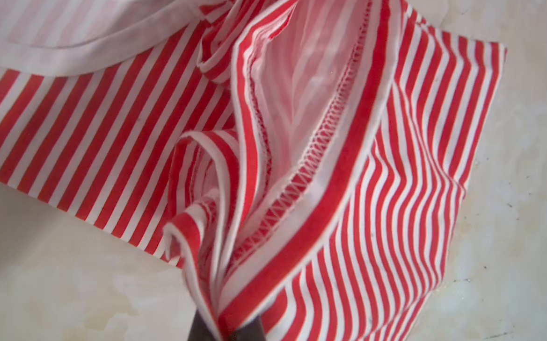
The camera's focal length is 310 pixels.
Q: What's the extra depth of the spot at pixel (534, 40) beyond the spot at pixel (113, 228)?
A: roughly 5.5 inches
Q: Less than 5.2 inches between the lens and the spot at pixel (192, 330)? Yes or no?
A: yes
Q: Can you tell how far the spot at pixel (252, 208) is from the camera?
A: roughly 3.5 inches
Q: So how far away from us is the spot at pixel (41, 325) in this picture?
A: roughly 5.5 inches
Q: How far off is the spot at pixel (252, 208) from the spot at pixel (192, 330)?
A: roughly 1.3 inches
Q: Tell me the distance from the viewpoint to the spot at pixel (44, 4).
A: roughly 4.9 inches
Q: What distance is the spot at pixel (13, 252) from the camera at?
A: roughly 5.1 inches
